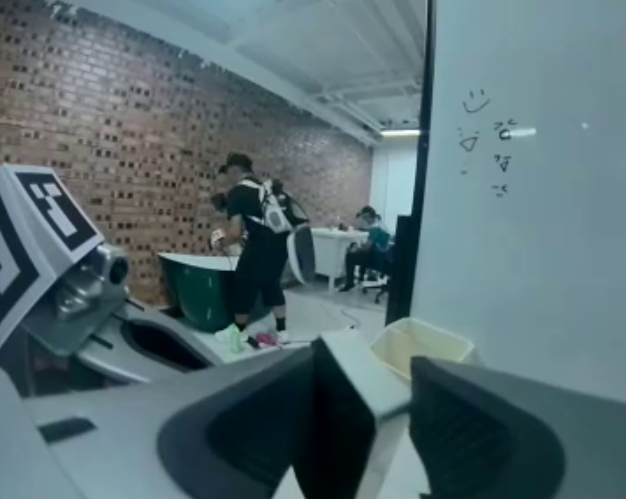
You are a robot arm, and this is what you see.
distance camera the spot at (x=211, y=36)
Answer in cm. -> 206.2 centimetres.
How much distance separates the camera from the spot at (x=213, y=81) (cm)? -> 224.5 centimetres.
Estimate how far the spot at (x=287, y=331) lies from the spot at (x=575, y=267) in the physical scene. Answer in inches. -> 92.5 inches.
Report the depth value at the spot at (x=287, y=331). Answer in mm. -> 2391 millimetres.
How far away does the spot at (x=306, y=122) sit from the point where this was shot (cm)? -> 330.1 centimetres.
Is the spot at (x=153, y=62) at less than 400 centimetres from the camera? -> Yes.
